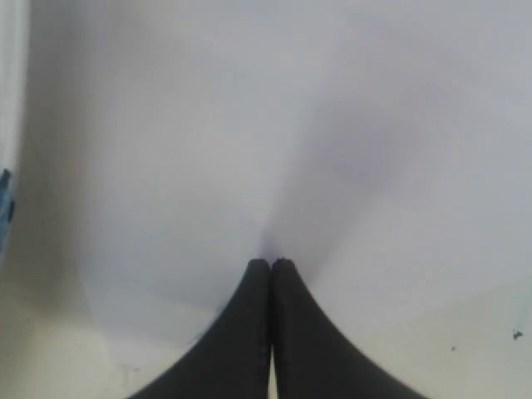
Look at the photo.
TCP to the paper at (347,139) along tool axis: 2.1 cm
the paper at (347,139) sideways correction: right by 2.4 cm
